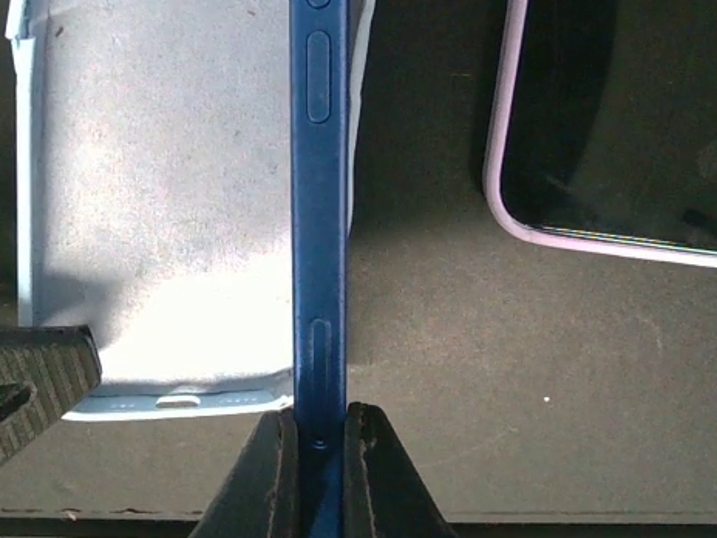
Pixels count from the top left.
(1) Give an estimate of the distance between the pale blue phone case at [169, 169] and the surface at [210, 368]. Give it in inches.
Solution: 2.1 in
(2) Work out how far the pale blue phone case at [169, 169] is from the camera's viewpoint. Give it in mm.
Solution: 143 mm
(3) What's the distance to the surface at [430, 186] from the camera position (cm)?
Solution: 15.7 cm
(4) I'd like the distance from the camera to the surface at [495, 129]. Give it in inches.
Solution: 5.6 in
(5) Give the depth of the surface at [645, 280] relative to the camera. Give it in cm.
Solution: 16.0 cm
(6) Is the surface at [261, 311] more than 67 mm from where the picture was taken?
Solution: Yes
